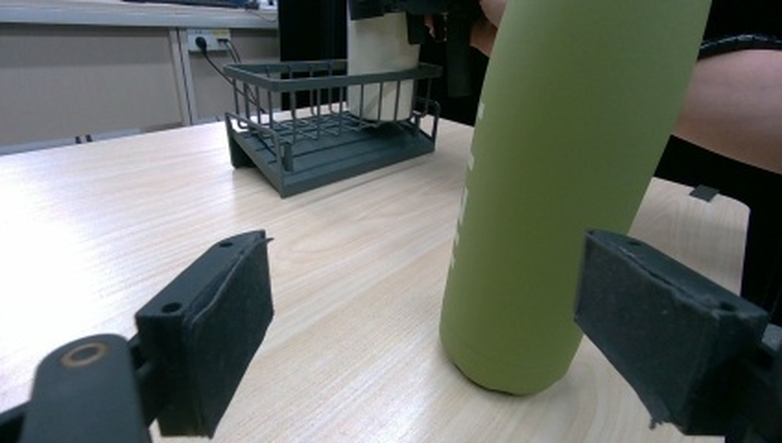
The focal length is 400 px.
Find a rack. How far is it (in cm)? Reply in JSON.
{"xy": [323, 143], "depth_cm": 43.1}
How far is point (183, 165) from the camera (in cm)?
41.8
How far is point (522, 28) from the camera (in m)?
0.13
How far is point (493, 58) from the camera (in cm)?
14.6
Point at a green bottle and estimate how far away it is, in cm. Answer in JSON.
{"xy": [592, 59], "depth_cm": 12.1}
